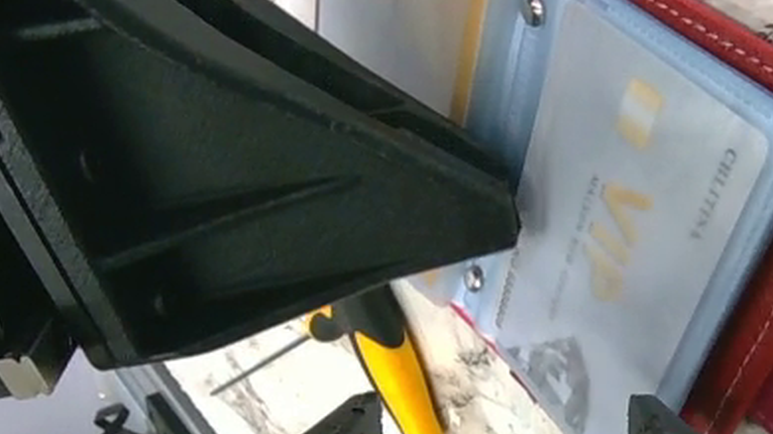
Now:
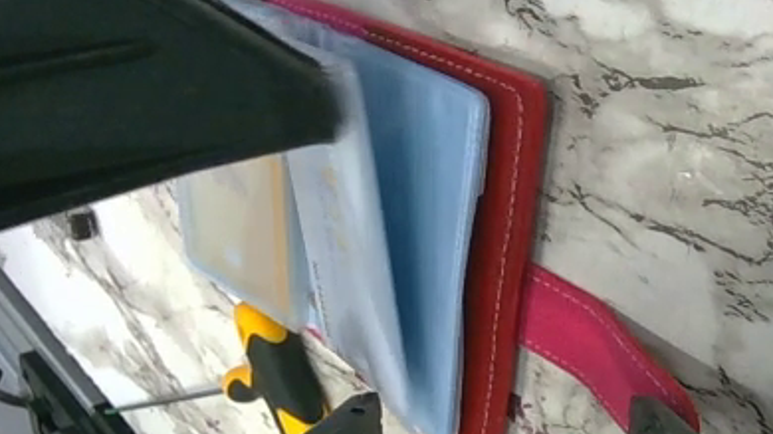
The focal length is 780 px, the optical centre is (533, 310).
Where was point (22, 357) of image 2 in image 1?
[148, 399]
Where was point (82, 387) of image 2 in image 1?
[196, 423]
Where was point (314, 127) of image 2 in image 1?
moved
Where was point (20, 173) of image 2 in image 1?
moved
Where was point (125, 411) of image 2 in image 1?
out of view
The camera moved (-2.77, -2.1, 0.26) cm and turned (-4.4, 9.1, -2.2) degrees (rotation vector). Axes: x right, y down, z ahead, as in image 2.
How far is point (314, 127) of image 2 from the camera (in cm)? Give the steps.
Match in image 1: it moved, so can't triangulate
Depth by eye ≈ 15.5 cm
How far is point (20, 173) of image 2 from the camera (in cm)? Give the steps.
Match in image 1: it moved, so can't triangulate
Depth by eye ≈ 13.8 cm
